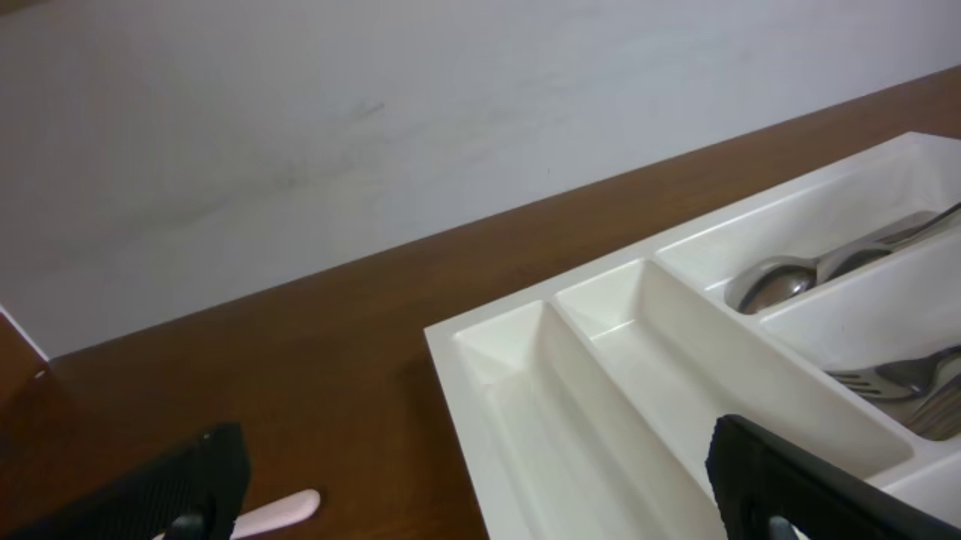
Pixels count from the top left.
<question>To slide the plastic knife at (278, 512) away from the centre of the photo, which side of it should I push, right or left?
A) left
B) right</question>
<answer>B</answer>
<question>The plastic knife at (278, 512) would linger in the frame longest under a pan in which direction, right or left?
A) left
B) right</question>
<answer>A</answer>
